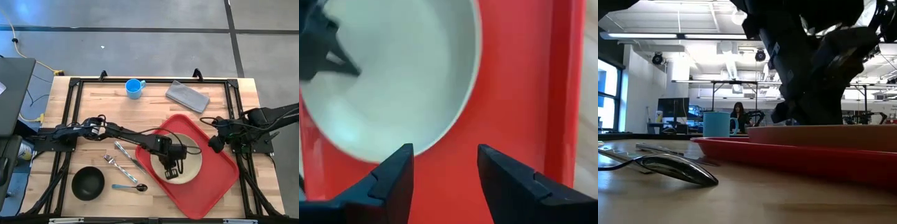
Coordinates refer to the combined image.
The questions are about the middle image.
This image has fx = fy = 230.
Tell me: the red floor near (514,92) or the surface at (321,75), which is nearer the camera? The red floor near (514,92).
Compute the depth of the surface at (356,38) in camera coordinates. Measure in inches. 11.1 in.
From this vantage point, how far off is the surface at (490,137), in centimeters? 24.0 cm.
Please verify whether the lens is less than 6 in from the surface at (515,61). No.
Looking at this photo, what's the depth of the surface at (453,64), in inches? 9.5 in.
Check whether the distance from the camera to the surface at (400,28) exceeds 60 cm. No.
